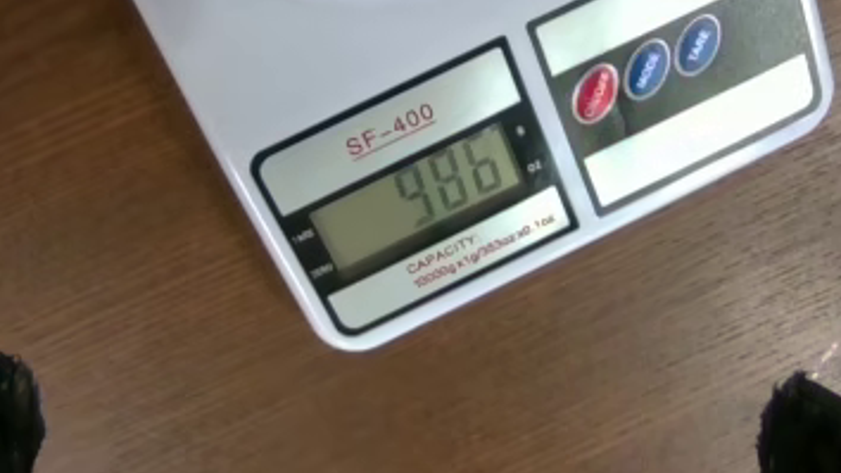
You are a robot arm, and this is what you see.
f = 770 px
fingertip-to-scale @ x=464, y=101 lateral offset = 1.2 cm right.
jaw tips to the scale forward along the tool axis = 10.2 cm.
